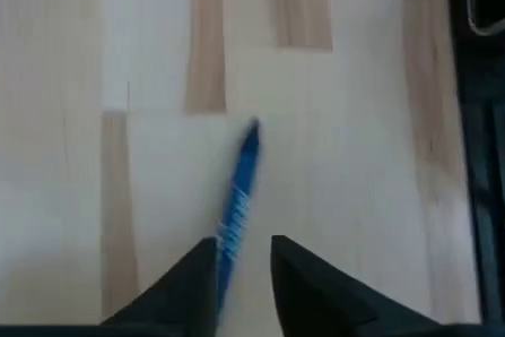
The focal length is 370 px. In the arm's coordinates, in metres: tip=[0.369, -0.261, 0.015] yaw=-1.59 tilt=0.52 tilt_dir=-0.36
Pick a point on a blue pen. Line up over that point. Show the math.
Blue pen: at (231, 230)
Spot straight below the gripper: (230, 251)
Error right in the image ~ 0.000 m
Error up in the image ~ 0.007 m
Image right, in the arm's axes = (cos(yaw), sin(yaw)) = (cos(-1.59), sin(-1.59)) = (-0.019, -1.000)
Image up, in the arm's axes = (-sin(yaw), cos(yaw)) = (1.000, -0.019)
Move = error right * image right + error up * image up = 0.000 * (-0.019, -1.000) + 0.007 * (1.000, -0.019) = (0.007, 0.000) m
Goal = tip + move = (0.369, -0.261) + (0.007, 0.000) = (0.376, -0.261) m
Distance to move = sqrt(0.007**2 + 0.000**2) = 0.007 m
Lined up before the move (within 0.02 m)? 0.007 < 0.02, so yes
